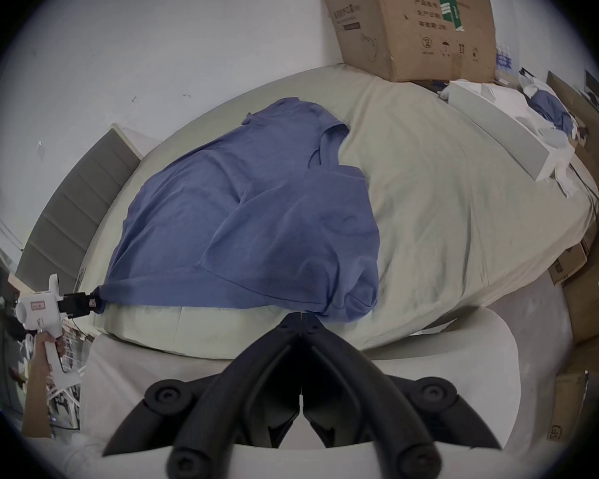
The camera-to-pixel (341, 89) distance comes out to 44.4 centimeters.
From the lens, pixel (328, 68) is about 70.7 centimeters away.
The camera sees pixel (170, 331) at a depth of 19.8 centimeters.
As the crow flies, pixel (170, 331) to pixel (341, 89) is 67.8 centimeters.
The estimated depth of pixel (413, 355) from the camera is 12.1 centimeters.
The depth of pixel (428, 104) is 29.9 centimeters.
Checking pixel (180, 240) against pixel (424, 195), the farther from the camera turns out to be pixel (180, 240).
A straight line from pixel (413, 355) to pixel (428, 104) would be 47.9 centimeters long.
